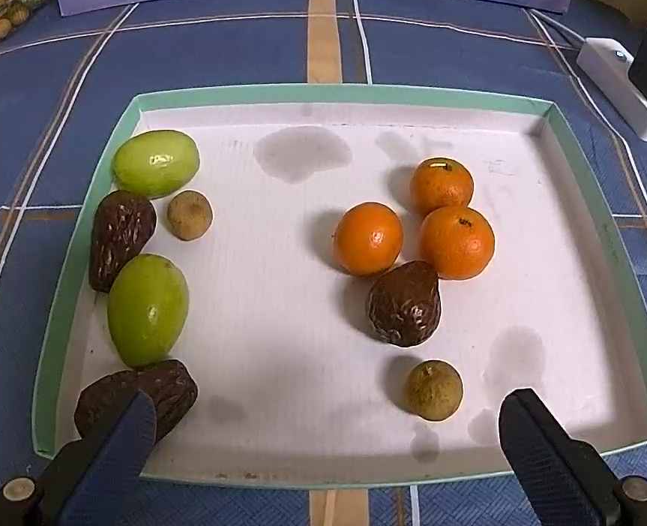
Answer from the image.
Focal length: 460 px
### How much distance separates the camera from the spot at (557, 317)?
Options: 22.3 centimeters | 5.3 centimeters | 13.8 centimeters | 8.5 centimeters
22.3 centimeters

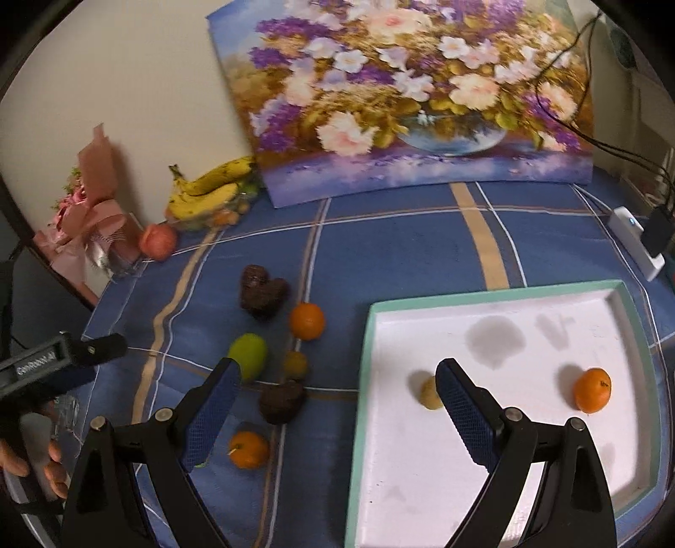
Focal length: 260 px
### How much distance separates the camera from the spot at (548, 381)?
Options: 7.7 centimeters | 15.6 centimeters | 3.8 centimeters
15.6 centimeters

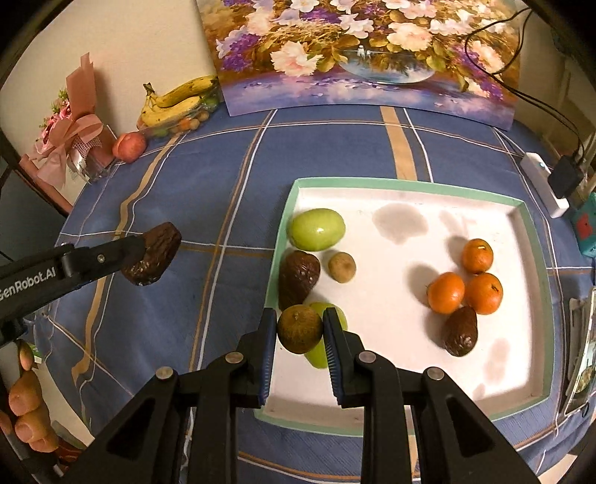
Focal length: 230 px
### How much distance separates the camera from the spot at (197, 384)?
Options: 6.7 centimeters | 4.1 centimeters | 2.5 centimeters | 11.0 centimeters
6.7 centimeters

